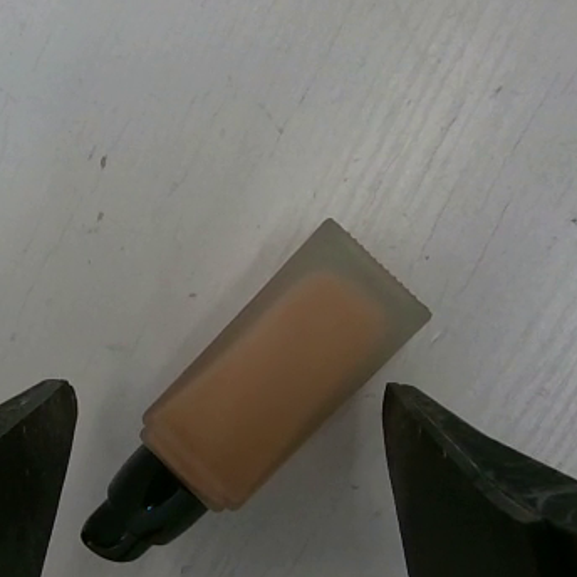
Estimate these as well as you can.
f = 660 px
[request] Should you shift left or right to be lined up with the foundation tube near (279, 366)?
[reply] Right.
